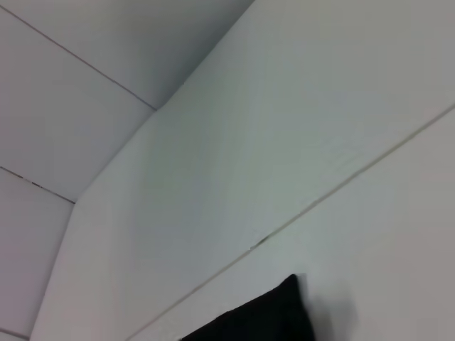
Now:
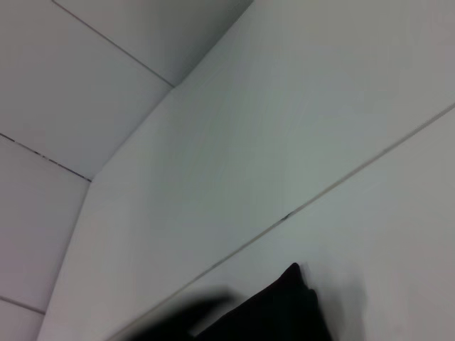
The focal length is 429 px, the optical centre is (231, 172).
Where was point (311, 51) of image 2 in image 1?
[284, 78]
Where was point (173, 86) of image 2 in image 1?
[155, 109]
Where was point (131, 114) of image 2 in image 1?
[114, 136]
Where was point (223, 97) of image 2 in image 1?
[203, 121]
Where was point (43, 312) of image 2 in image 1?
[28, 337]
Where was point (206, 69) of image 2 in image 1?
[187, 93]
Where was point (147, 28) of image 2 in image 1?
[128, 54]
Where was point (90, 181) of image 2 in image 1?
[74, 203]
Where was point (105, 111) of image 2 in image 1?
[88, 134]
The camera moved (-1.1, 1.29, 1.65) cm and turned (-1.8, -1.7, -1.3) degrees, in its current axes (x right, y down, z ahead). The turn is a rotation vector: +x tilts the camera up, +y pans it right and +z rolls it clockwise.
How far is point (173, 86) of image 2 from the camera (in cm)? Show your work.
Match in image 1: (155, 109)
Lens distortion: small
Corrected for the turn = (155, 109) rotated by (1.8, 1.7, 1.3) degrees = (169, 94)
Shift in y = 94 - 86 = 8 px, too small to triangulate
Estimated depth ≈ 96.5 cm
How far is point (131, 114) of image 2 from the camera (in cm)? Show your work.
Match in image 1: (114, 136)
Lens distortion: small
Corrected for the turn = (114, 136) rotated by (1.8, 1.7, 1.3) degrees = (128, 120)
Shift in y = 120 - 114 = 6 px, too small to triangulate
Estimated depth ≈ 101.9 cm
